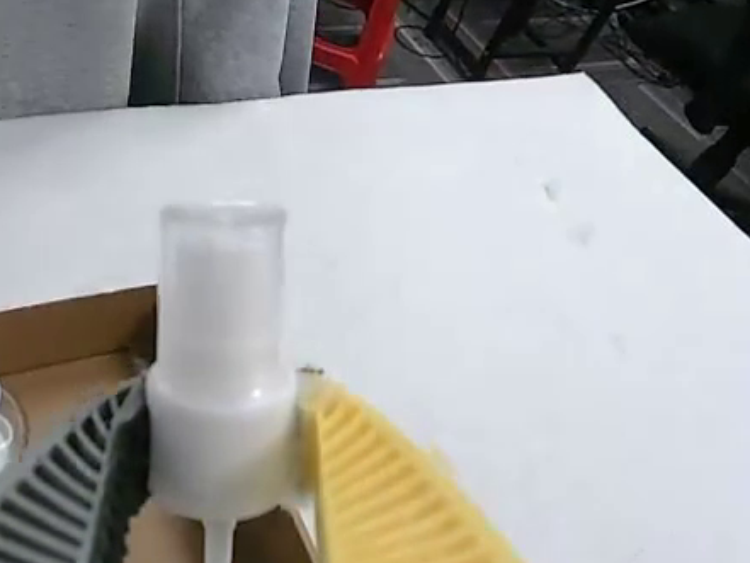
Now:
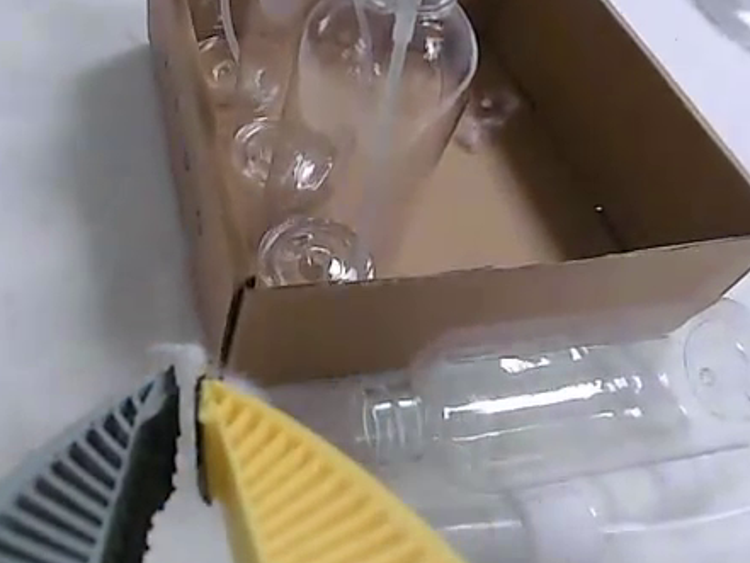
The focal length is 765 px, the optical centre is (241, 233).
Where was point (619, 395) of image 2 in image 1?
out of view
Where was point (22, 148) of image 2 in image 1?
out of view
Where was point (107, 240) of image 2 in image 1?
out of view
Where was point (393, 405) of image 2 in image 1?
out of view
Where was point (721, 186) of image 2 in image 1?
[287, 537]
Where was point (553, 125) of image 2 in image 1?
hidden
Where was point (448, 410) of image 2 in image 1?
out of view
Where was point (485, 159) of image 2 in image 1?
hidden
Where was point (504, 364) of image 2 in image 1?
out of view
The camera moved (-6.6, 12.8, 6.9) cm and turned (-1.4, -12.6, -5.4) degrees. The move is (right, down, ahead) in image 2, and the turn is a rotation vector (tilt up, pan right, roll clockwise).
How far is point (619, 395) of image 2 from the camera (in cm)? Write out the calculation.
Same point in image 1: out of view, so can't triangulate
Depth ≈ 22.6 cm
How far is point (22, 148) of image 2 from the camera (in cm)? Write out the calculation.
Same point in image 1: out of view, so can't triangulate
Depth ≈ 25.3 cm
